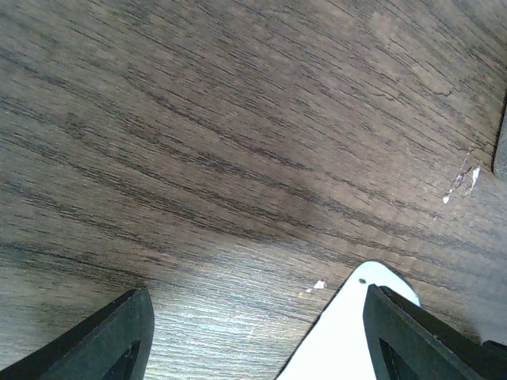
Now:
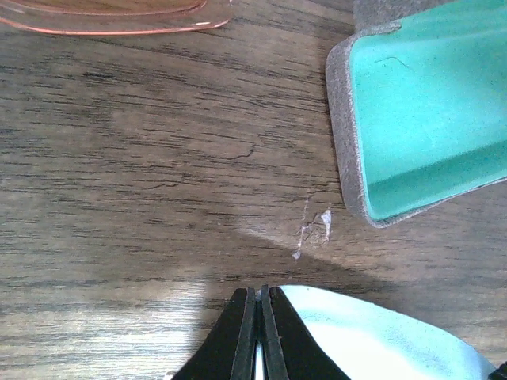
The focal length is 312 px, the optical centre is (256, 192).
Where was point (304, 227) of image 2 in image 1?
[459, 176]
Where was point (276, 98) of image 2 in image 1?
[481, 53]
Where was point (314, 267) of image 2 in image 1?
[452, 216]
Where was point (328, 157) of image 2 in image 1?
[494, 121]
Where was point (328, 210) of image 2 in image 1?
[478, 167]
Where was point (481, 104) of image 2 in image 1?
out of view
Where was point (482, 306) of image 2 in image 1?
out of view
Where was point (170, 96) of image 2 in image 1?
[416, 18]
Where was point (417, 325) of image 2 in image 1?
out of view
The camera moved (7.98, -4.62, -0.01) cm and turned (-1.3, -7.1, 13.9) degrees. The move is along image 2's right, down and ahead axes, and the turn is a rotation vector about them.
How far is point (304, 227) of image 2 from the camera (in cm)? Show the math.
Match in image 1: (459, 176)
Lens distortion: small
Without the rotation = (459, 176) rotated by (1.3, 7.1, -13.9) degrees = (508, 109)
Disparity in x = 508 - 304 = 204 px
Pixels from centre = 508 - 256 = 252 px
Depth = (focal length × move right - pixels from centre × move ahead) / disparity = (312 × 7.98 - 252 × (-0.01)) / 204 = (2489.76 - (-2.52)) / 204 = 2492.28 / 204 = 12.2 cm
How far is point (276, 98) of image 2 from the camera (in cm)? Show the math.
Match in image 1: (481, 53)
Lens distortion: small
Without the rotation = (481, 53) rotated by (1.3, 7.1, -13.9) degrees = (501, -31)
Disparity in x = 501 - 276 = 225 px
Pixels from centre = 501 - 256 = 245 px
Depth = (focal length × move right - pixels from centre × move ahead) / disparity = (312 × 7.98 - 245 × (-0.01)) / 225 = (2489.76 - (-2.45)) / 225 = 2492.21 / 225 = 11.1 cm
